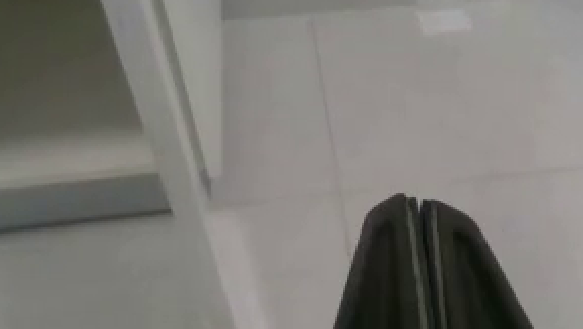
### Distance from the surface at (567, 118) to the surface at (309, 271)? Reply in plain English.
roughly 0.537 meters

### Depth to the surface at (525, 135), please. Reply in plain English.
It's 1.095 meters away.

### What's the distance to the surface at (283, 5) from the camera position? Reply in plain English.
About 1.445 meters from the camera.

